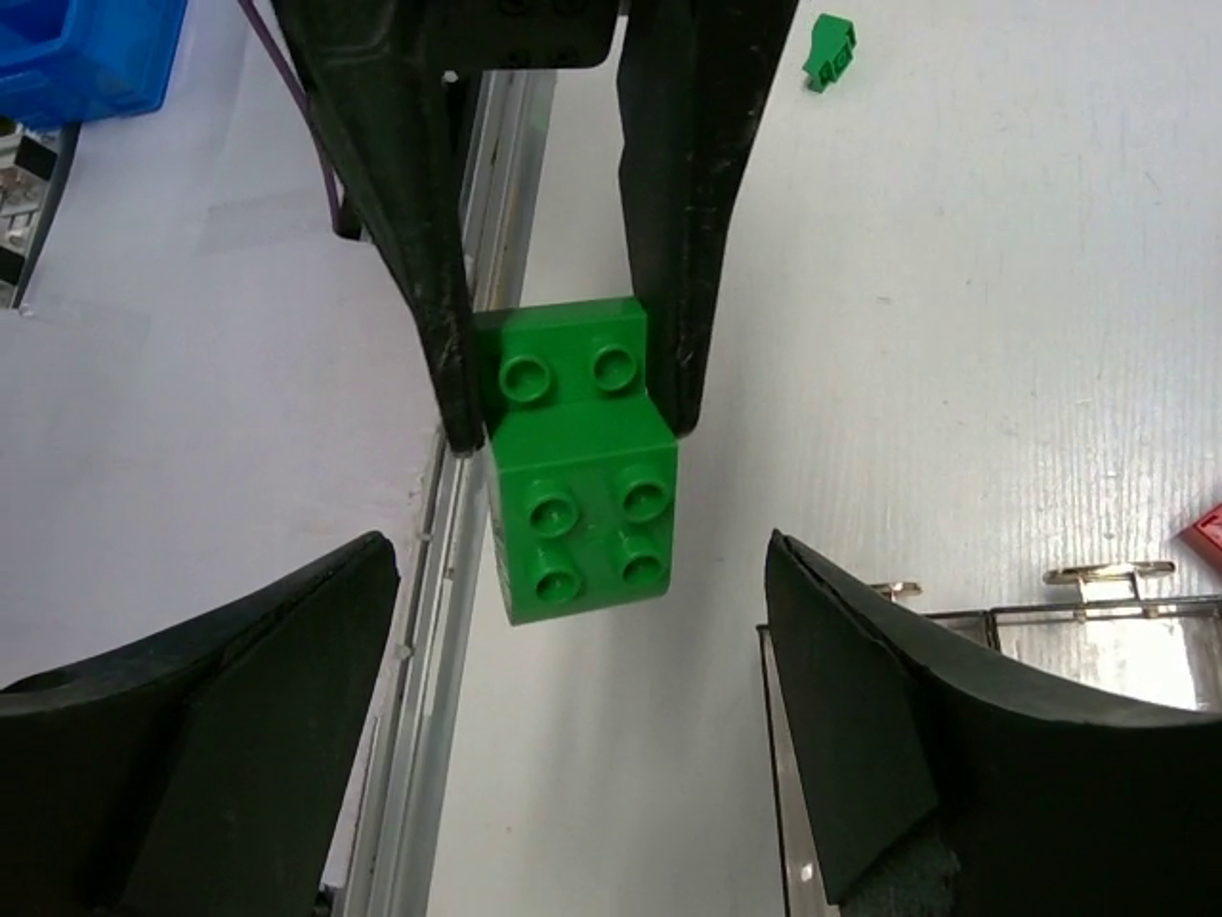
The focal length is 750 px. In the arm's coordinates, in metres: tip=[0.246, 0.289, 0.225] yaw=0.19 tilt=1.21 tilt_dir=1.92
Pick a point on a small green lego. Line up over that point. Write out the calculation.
Small green lego: at (583, 444)
Spot straight below the gripper: (579, 553)
Offset right in the image ≈ 0.011 m
Offset up in the image ≈ 0.014 m
Image right, in the arm's axes = (cos(yaw), sin(yaw)) = (cos(0.19), sin(0.19)) = (0.982, 0.189)
Image up, in the arm's axes = (-sin(yaw), cos(yaw)) = (-0.189, 0.982)
Move = offset right × image right + offset up × image up = 0.011 × (0.982, 0.189) + 0.014 × (-0.189, 0.982) = (0.008, 0.016) m
Target = tip + move = (0.246, 0.289) + (0.008, 0.016) = (0.254, 0.305) m
Length of the move = √(0.008² + 0.016²) = 0.018 m
Lined up before moving (within 0.02 m)? 0.018 < 0.02, so yes
